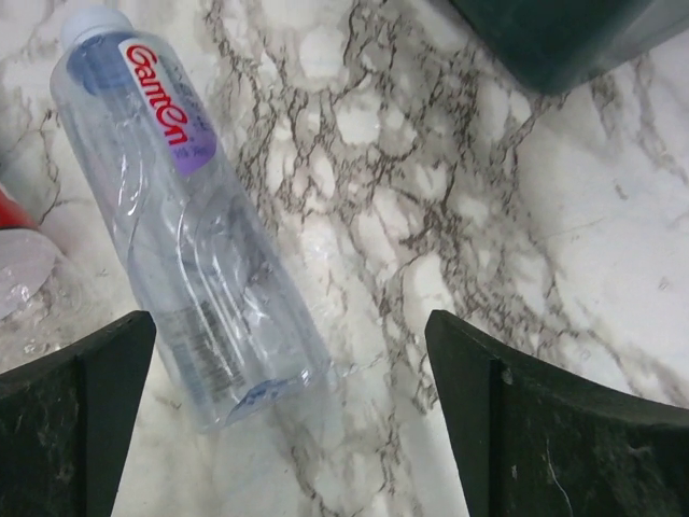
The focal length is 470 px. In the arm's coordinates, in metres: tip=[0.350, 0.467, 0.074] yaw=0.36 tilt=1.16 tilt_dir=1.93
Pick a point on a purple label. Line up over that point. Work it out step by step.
Purple label: pixel (176, 107)
Where the gripper would land: (288, 334)
Offset right in the picture ≈ -0.041 m
Offset up in the picture ≈ 0.078 m
Picture right, in the arm's axes = (cos(yaw), sin(yaw)) = (cos(0.36), sin(0.36)) = (0.936, 0.352)
Picture up, in the arm's axes = (-sin(yaw), cos(yaw)) = (-0.352, 0.936)
Move = offset right * picture right + offset up * picture up = -0.041 * (0.936, 0.352) + 0.078 * (-0.352, 0.936) = (-0.066, 0.059) m
Goal = tip + move = (0.350, 0.467) + (-0.066, 0.059) = (0.284, 0.526) m
Distance to move = sqrt((-0.066)^2 + 0.059^2) = 0.089 m
Lined up before the move (within 0.02 m)? 0.089 >= 0.02, so no
